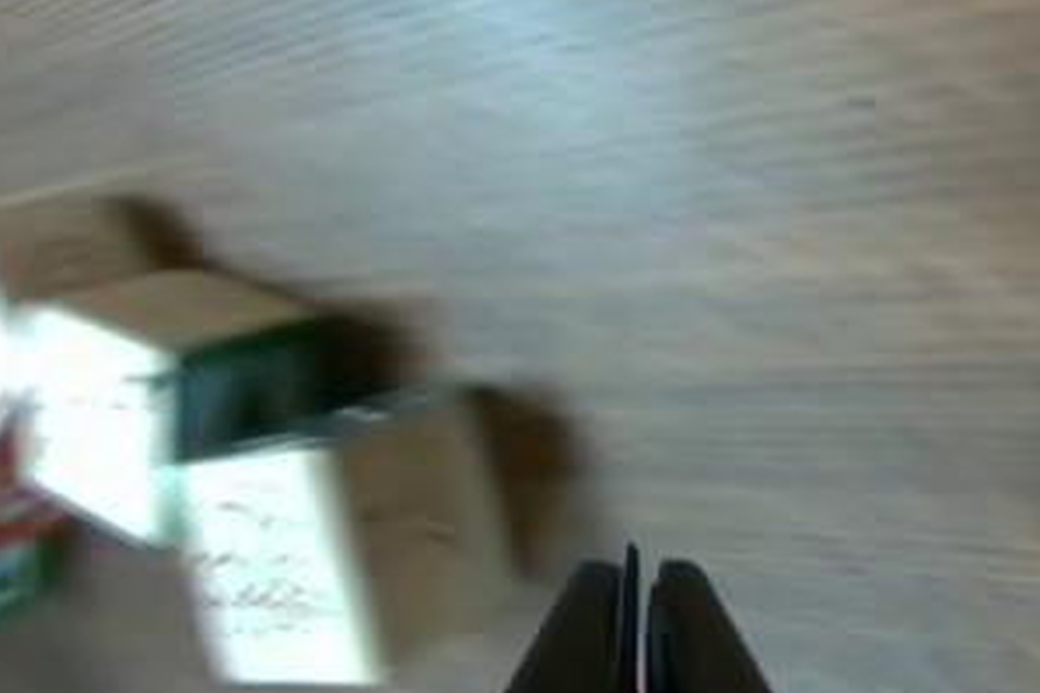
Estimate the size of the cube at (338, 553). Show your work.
True size: about 4.1 cm
Edge pixels: (194, 598), (496, 505)
Size in the image = sqrt((496 - 194)^2 + (598 - 505)^2) = 316 px
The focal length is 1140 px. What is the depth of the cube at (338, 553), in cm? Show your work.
Depth = focal length * true size / size in the image = 1140 * 4.1 / 316 = 14.8 cm
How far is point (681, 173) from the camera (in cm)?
14.1
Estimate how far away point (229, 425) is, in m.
0.16
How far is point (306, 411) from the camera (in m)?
0.17
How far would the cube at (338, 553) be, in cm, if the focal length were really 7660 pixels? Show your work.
Depth = focal length * true size / size in the image = 7660 * 4.1 / 316 = 99.4 cm
